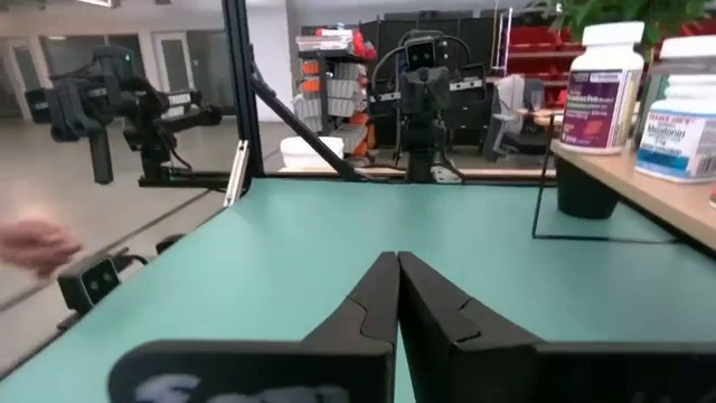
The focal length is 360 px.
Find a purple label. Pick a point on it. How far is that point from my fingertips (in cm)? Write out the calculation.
Where the fingertips would meet: pixel (394, 264), depth ≈ 10.9 cm
Purple label: pixel (595, 84), depth ≈ 36.6 cm
Forward = object depth − fingertip depth = 36.6 − 10.9 = 25.7 cm
Right of the fingertips ≈ 23.0 cm
Down from the fingertips ≈ -13.9 cm
Total distance = √(forward² + right² + down²) = √(25.7² + 23.0² + (-13.9)²) = 37.2 cm
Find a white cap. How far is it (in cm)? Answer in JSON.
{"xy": [620, 33], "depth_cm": 35.4}
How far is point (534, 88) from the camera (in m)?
3.003
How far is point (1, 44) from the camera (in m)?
3.928
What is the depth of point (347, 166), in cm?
77.0
